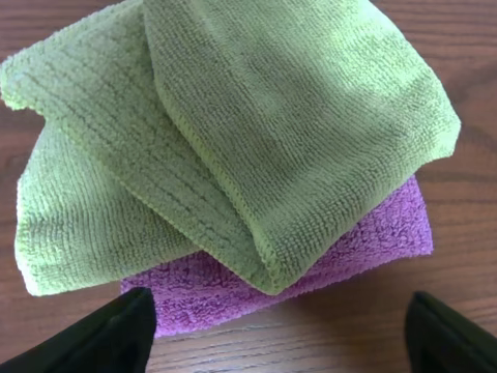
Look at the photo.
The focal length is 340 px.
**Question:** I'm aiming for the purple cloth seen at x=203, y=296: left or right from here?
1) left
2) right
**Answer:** 1) left

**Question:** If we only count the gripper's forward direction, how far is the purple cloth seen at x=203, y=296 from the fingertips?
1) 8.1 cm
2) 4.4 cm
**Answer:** 2) 4.4 cm

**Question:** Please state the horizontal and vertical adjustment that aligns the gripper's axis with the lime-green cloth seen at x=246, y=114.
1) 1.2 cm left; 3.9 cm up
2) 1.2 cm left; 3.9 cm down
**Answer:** 1) 1.2 cm left; 3.9 cm up

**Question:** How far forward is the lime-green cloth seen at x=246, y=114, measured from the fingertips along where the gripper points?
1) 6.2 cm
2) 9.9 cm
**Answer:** 1) 6.2 cm

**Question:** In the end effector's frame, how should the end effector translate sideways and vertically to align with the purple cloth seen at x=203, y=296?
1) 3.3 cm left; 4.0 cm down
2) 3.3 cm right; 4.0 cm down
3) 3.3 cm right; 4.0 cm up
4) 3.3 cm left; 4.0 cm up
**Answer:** 1) 3.3 cm left; 4.0 cm down

